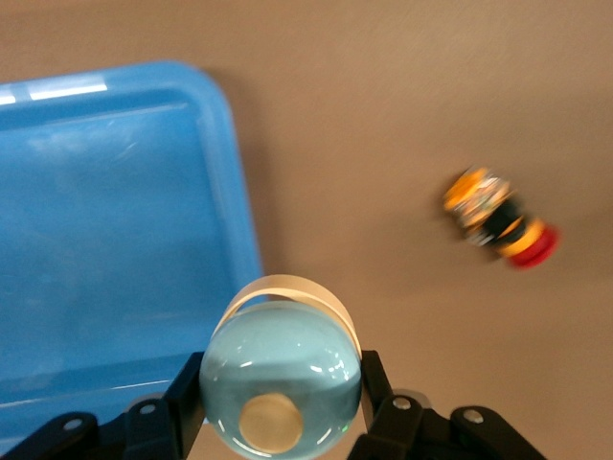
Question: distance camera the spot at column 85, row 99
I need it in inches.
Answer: About 8.4 inches.

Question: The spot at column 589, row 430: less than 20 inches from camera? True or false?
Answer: True.

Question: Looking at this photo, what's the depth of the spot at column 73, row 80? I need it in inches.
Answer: About 8.1 inches.

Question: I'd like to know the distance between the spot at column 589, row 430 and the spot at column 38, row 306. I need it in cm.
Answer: About 50.4 centimeters.

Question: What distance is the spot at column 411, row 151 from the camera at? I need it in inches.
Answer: About 10.3 inches.

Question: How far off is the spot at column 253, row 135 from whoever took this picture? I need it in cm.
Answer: About 25.4 centimeters.

